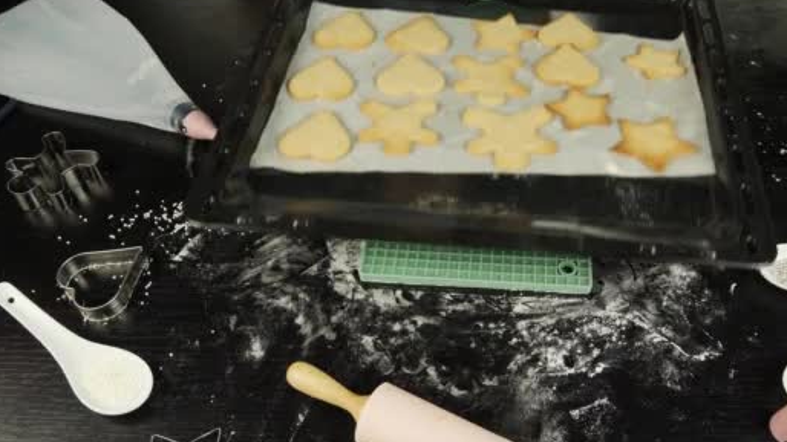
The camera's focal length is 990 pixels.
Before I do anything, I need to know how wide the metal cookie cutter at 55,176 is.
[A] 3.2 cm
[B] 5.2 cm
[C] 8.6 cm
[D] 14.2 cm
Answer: C
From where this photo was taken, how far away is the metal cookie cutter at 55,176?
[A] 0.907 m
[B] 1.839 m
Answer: A
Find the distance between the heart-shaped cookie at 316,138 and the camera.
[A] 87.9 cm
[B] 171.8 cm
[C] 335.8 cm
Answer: A
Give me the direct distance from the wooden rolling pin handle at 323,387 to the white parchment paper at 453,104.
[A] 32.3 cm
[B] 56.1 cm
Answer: A
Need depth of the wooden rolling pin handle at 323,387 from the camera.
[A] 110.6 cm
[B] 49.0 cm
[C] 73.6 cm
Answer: C
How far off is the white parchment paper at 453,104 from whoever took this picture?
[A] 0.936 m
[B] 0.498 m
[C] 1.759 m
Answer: A
